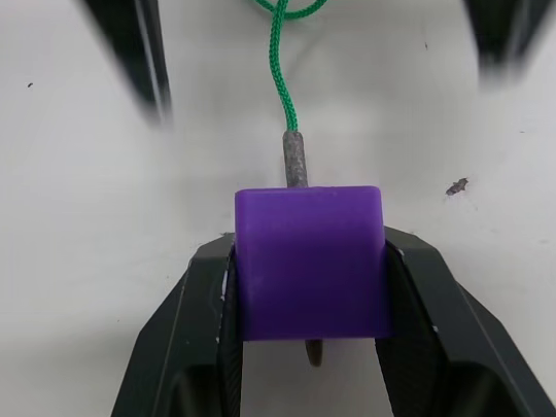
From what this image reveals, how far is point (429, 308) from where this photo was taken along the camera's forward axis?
6.5cm

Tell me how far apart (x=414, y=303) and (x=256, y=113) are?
0.225ft

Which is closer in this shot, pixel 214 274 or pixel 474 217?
pixel 214 274

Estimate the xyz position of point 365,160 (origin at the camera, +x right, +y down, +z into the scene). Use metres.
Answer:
(0.024, -0.013, 0.111)

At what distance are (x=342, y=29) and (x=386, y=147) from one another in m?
0.040

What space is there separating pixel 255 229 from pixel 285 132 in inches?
1.57

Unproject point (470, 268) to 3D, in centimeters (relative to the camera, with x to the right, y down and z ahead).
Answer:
(5.0, 1.6, 10.6)

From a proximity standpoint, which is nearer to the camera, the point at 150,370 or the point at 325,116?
the point at 150,370

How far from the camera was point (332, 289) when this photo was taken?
75mm

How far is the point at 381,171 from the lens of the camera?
0.111 meters

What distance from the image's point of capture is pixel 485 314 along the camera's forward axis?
64mm

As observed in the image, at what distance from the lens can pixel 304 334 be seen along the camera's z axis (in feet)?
0.239

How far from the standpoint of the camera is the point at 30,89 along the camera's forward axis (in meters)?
0.105

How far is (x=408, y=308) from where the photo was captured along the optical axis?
0.070 meters

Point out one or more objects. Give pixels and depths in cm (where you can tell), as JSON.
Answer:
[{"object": "purple block", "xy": [310, 261], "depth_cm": 7.6}, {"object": "green lace", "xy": [276, 60]}]

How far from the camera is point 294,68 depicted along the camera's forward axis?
0.386ft

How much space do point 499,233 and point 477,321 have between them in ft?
0.180
